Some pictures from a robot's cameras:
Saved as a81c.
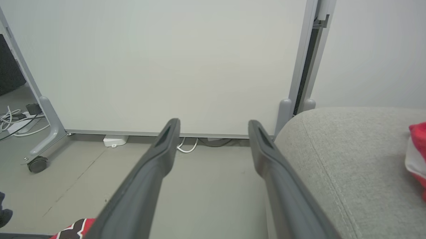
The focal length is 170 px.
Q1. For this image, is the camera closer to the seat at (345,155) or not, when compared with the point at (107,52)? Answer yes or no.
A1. Yes.

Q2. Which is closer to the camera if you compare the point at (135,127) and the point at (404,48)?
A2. point at (404,48)

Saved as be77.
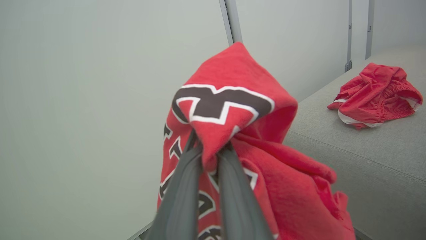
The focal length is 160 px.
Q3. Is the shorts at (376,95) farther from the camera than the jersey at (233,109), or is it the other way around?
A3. shorts

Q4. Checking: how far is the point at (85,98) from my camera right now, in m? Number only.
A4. 0.472

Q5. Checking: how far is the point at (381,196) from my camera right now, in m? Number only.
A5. 0.334

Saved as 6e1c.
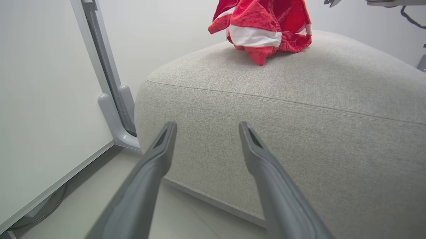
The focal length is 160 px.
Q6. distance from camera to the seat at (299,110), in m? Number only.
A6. 0.204

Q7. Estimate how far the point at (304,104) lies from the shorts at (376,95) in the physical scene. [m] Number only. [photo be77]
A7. 0.233

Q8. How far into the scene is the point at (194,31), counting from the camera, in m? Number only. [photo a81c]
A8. 0.516

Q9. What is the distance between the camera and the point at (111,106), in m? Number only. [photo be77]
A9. 0.514

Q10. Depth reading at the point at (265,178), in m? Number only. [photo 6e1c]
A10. 0.069

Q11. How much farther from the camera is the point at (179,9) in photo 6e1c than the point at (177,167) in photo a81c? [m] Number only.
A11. 0.105

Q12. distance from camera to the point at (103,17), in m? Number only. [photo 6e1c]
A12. 0.460

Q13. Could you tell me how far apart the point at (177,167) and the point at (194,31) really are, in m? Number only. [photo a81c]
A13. 0.482

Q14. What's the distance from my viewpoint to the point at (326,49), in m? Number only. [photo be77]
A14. 1.107

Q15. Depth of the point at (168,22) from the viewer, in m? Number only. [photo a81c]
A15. 0.508

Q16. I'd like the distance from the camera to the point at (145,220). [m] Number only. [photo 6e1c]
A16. 0.060

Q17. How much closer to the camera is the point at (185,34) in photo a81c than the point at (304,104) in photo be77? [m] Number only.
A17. 0.100

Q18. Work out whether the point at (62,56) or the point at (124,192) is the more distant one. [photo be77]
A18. point at (124,192)

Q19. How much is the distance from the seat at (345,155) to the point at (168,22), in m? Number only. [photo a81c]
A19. 0.539

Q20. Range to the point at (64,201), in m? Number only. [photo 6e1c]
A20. 0.440

